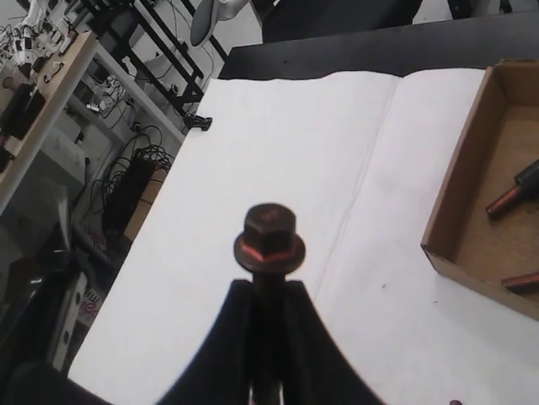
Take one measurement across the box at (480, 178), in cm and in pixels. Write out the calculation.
Physical size: about 16.0 cm
Edges: (480, 87), (480, 293)
Apparent size = 293 - 87 = 206 px
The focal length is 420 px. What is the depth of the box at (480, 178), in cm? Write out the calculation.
Depth = focal length * physical size / apparent size = 420 * 16.0 / 206 = 32.6 cm
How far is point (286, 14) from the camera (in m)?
1.024
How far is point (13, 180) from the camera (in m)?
1.027
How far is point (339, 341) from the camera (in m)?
0.358
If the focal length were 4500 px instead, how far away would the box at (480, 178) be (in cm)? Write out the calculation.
Depth = focal length * physical size / apparent size = 4500 * 16.0 / 206 = 349.5 cm
